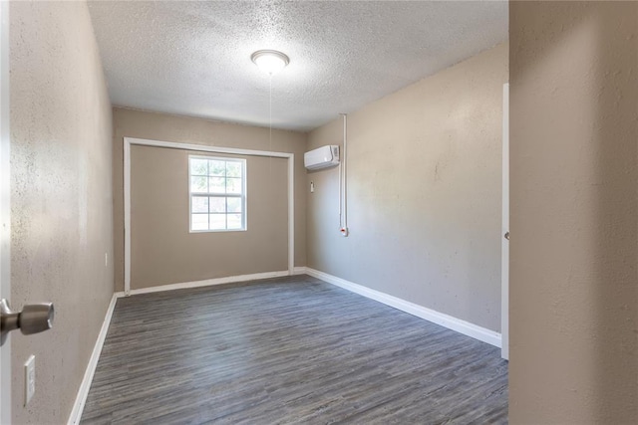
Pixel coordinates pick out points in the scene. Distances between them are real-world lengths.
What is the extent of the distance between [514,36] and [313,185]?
14.5 ft

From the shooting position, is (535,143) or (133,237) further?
(133,237)

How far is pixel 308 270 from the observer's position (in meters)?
5.38

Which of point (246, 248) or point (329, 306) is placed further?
point (246, 248)

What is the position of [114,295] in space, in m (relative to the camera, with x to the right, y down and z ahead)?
(-2.51, 1.01, 3.92)

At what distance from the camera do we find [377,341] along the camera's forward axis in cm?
266

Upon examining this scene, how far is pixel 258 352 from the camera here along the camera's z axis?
246 centimetres

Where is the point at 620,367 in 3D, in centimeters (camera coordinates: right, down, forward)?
(63, 32, 67)

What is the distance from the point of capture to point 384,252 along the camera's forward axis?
3.75 meters

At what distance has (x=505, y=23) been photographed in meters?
2.23

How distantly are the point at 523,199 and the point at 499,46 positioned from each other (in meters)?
2.28

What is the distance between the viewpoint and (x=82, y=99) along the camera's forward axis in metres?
1.93

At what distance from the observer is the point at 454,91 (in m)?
2.90

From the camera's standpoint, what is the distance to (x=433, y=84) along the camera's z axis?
10.2 feet

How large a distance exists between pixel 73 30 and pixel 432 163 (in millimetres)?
2829

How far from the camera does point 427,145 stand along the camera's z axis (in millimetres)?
3168

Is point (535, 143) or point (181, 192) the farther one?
point (181, 192)

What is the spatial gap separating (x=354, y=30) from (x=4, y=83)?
7.27 feet

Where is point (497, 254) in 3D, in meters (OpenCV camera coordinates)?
(1.43, 0.34, 2.57)

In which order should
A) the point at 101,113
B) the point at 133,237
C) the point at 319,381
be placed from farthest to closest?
the point at 133,237, the point at 101,113, the point at 319,381

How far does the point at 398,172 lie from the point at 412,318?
1536 mm

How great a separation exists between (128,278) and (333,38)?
3.74 meters

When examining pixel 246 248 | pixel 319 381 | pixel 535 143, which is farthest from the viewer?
pixel 246 248
